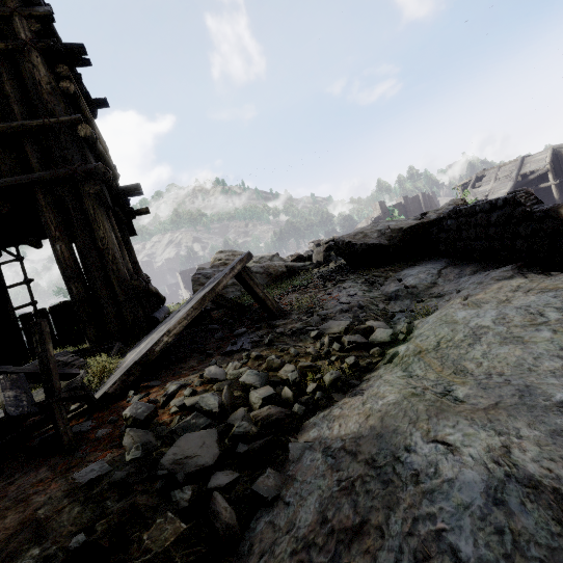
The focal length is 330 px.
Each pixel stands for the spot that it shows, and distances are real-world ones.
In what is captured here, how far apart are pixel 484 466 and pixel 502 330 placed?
1313 millimetres

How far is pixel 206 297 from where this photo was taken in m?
3.46

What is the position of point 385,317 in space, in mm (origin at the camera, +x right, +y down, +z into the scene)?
(1173, 395, 3677)

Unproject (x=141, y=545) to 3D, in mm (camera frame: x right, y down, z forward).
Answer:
(-505, 962, 1285)

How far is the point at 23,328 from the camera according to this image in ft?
25.5

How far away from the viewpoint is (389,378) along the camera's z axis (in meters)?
2.12

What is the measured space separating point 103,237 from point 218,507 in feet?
17.4

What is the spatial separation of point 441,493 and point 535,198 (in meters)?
3.55

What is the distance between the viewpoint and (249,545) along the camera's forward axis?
1225 millimetres

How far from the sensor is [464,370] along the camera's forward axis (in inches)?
75.2

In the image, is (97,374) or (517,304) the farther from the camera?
(97,374)

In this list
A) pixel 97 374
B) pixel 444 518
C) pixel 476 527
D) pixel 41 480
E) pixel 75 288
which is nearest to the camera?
pixel 476 527

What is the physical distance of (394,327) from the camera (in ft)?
11.1

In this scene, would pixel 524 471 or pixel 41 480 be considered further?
pixel 41 480

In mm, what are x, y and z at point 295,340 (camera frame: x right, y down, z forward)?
(146, 570, 3286)

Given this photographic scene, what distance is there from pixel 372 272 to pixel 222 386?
12.7 ft

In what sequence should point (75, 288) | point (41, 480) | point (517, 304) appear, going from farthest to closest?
point (75, 288) > point (517, 304) > point (41, 480)

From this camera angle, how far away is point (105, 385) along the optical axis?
2873 mm

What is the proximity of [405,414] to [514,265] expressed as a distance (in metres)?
2.70

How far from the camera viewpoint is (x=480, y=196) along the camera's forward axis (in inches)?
1232

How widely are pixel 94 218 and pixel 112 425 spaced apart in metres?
4.40

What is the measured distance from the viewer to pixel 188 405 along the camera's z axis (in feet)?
7.25

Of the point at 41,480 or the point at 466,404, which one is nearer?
the point at 466,404
